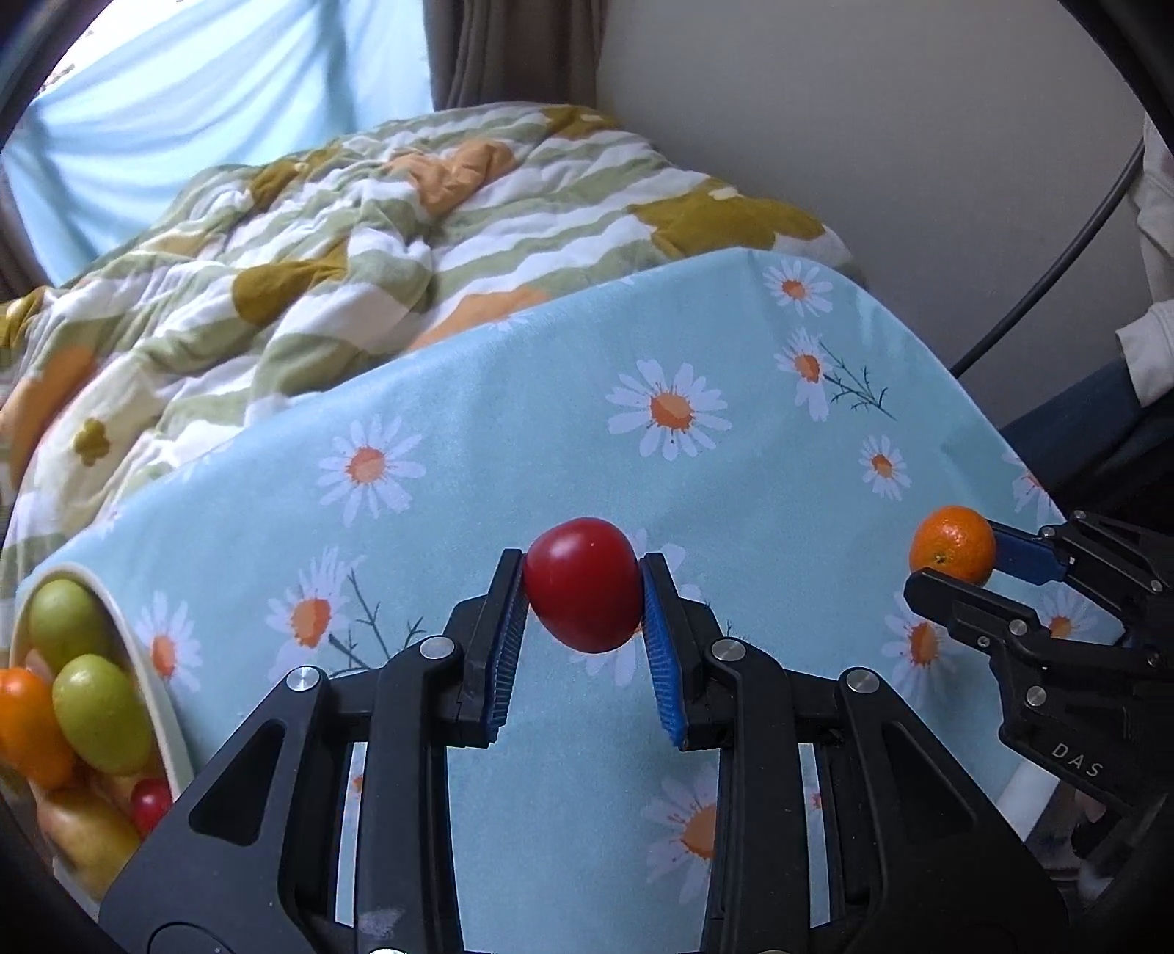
If the picture were mirrored vertically, on which side of the orange located at 955,538 would the small red tomato located at 580,571 show up, right or left?
Answer: left
Which horizontal direction in the camera image points from the orange located at 955,538 toward the small red tomato located at 580,571: left or right?
Answer: left
